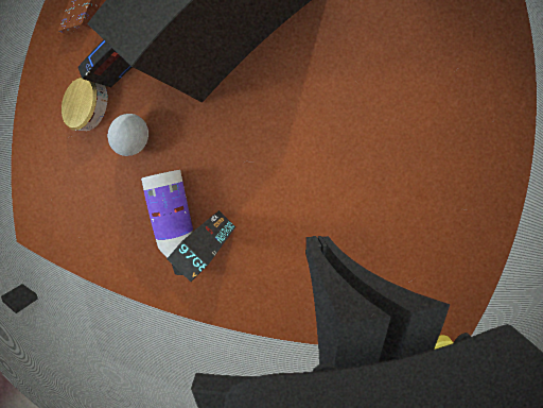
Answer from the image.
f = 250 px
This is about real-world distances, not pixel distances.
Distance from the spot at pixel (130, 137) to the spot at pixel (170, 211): 105 millimeters
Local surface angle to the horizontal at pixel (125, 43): 0 degrees
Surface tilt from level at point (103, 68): 90 degrees
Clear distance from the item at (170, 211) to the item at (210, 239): 12 millimeters
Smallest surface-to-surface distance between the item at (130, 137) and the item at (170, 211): 35 millimeters
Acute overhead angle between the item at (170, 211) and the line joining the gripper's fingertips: 81 degrees
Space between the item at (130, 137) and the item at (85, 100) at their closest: 49 millimeters
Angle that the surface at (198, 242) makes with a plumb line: 0 degrees
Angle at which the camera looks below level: 78 degrees
